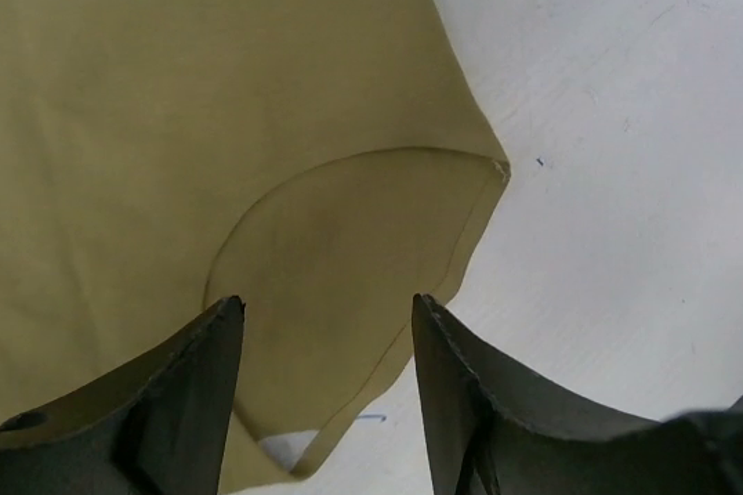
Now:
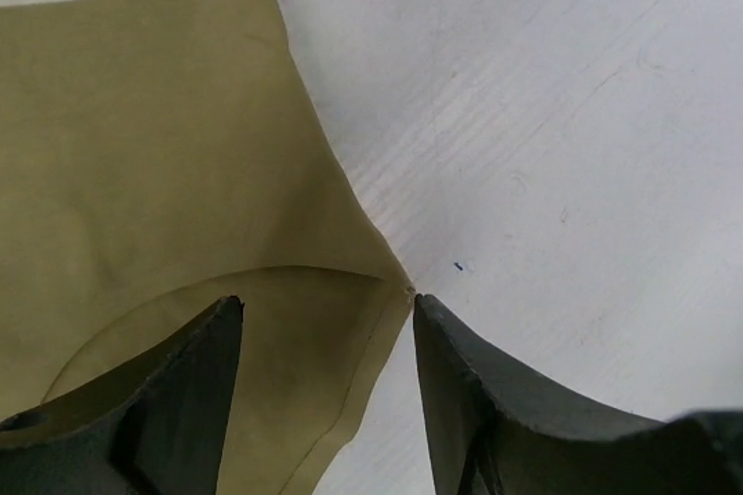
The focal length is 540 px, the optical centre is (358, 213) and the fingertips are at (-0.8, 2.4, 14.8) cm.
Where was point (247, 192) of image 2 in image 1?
[383, 88]
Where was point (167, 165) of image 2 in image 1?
[325, 65]
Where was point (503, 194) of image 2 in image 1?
[576, 104]
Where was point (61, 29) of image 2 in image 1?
out of view
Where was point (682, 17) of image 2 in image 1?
out of view
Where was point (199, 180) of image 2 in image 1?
[348, 77]
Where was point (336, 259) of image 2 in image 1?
[449, 143]
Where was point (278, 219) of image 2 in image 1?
[405, 109]
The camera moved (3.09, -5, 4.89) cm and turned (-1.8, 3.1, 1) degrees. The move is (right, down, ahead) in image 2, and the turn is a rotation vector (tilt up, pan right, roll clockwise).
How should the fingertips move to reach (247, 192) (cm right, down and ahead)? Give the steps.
Same point in image 1: (383, 88)
Lens distortion: small
With the camera's turn undone = (383, 88) rotated by (1.8, -3.1, -1) degrees = (351, 70)
Parallax in y = 70 - 192 = -122 px
Pixels from centre = 70 - 213 = -143 px
Depth = (focal length * move down - pixels from centre * move ahead) / parallax = (540 * (-5) - (-143) * 4.89) / (-122) = (-2700 - (-699.27)) / (-122) = -2000.73 / (-122) = 16.4 cm
Right of the camera = (x - centre x) * depth / focal length = (247 - 358) * 16.4 / 540 = -3.4 cm
Down from the camera = (y - centre y) * depth / focal length = (192 - 213) * 16.4 / 540 = -0.6 cm
Offset = (right, down, depth) - fingertips = (-3.4, -0.6, 16.4) - (-0.8, 2.4, 14.8) = (-2.6, -3.0, 1.6) cm
Between the fingers? no
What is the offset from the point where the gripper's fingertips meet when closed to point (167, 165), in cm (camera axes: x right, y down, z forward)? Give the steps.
Same point in image 1: (325, 65)
Lens distortion: small
With the camera's turn undone = (325, 65) rotated by (1.8, -3.1, -1) degrees = (292, 47)
Parallax in x = 292 - 167 = 125 px
Pixels from centre = 292 - 358 = -66 px
Depth = (focal length * move right - pixels from centre * move ahead) / parallax = (540 * 3.09 - (-66) * 4.89) / 125 = (1668.6 - (-322.74)) / 125 = 1991.34 / 125 = 15.9 cm
Right of the camera = (x - centre x) * depth / focal length = (167 - 358) * 15.9 / 540 = -5.6 cm
Down from the camera = (y - centre y) * depth / focal length = (165 - 213) * 15.9 / 540 = -1.4 cm
Offset = (right, down, depth) - fingertips = (-5.6, -1.4, 15.9) - (-0.8, 2.4, 14.8) = (-4.8, -3.8, 1.1) cm
Between the fingers? no
